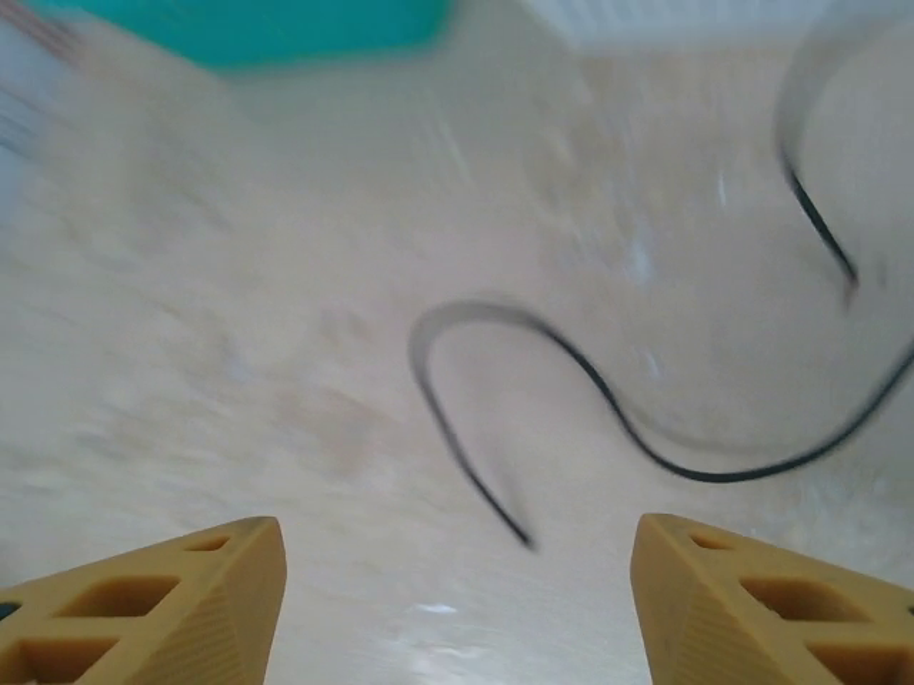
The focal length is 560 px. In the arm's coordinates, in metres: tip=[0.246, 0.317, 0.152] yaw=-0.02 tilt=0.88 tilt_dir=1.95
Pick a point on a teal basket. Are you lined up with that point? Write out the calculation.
Teal basket: at (223, 34)
Where the gripper would land, going straight down: (615, 534)
Gap right in the picture ≈ -0.186 m
Gap up in the picture ≈ 0.269 m
Picture right, in the arm's axes = (cos(yaw), sin(yaw)) = (cos(-0.02), sin(-0.02)) = (1.000, -0.020)
Picture up, in the arm's axes = (-sin(yaw), cos(yaw)) = (0.020, 1.000)
Move = gap right × picture right + gap up × picture up = -0.186 × (1.000, -0.020) + 0.269 × (0.020, 1.000) = (-0.181, 0.273) m
New position = tip + move = (0.246, 0.317) + (-0.181, 0.273) = (0.065, 0.590) m
Distance to move = √((-0.181)² + 0.273²) = 0.328 m
Lined up (within 0.02 m)? 0.328 ≥ 0.02, so no
